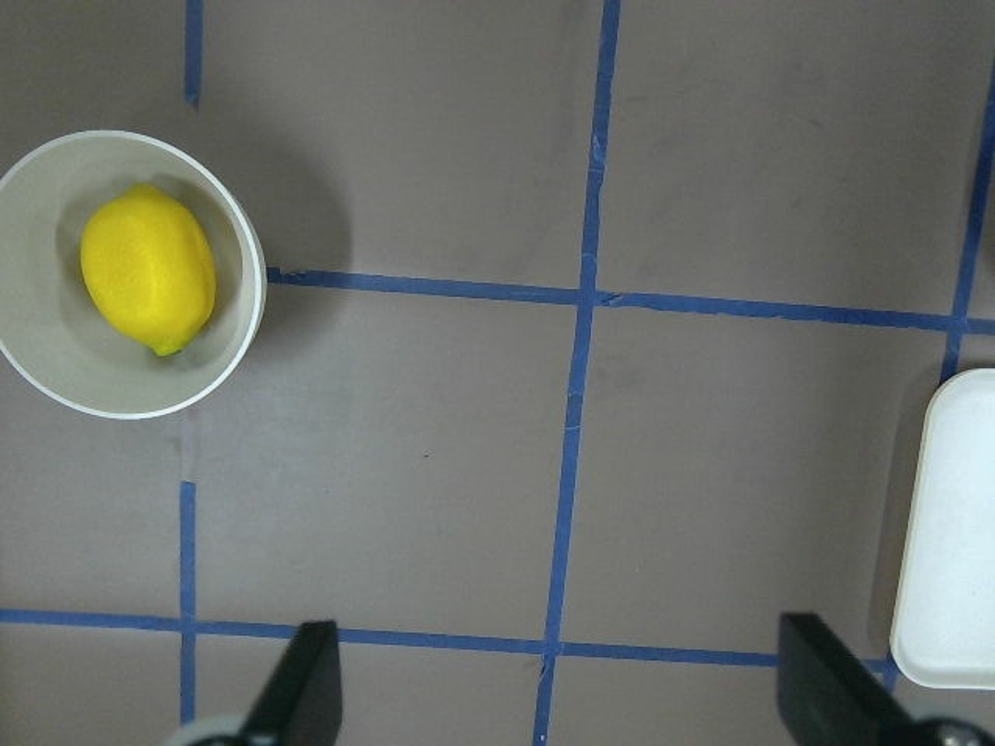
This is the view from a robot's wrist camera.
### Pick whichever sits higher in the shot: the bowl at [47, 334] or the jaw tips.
The bowl at [47, 334]

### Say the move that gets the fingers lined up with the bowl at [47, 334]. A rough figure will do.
Left by 27 centimetres, up by 5 centimetres

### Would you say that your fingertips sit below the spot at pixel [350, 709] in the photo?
No

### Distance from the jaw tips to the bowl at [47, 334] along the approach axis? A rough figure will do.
26 centimetres

